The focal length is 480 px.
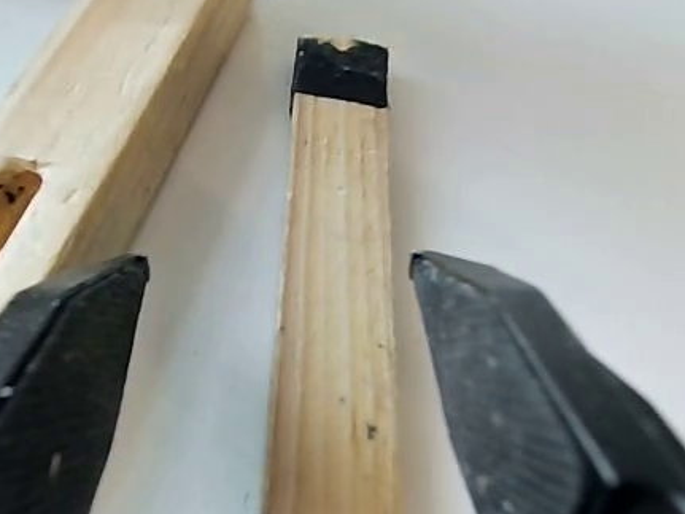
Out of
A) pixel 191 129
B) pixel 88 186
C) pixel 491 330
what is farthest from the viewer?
pixel 191 129

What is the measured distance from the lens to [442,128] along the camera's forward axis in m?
0.148

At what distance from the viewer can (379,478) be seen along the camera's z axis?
0.091m

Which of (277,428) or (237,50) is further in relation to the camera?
(237,50)

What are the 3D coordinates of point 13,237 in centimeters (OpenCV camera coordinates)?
(-6.4, -0.4, 8.9)

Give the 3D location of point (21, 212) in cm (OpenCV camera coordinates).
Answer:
(-6.8, -0.9, 9.7)

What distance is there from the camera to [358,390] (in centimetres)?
9.7

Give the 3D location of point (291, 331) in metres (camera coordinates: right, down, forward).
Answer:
(-0.011, 0.015, 0.100)

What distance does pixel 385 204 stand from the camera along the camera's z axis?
0.117 metres

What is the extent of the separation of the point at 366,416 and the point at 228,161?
7.8 centimetres

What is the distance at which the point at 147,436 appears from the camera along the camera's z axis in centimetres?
10.1

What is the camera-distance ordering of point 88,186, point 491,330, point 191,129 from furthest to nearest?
1. point 191,129
2. point 88,186
3. point 491,330

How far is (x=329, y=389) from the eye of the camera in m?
0.096

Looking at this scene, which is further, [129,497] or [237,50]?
[237,50]

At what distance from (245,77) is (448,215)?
74 millimetres

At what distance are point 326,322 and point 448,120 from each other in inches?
3.21

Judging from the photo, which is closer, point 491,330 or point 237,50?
point 491,330

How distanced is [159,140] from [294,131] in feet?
0.112

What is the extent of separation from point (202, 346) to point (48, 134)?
58 millimetres

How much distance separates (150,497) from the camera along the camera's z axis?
3.83 inches

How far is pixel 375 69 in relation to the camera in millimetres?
135

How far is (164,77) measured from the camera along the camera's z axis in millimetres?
111

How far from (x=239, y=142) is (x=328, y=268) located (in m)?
0.052
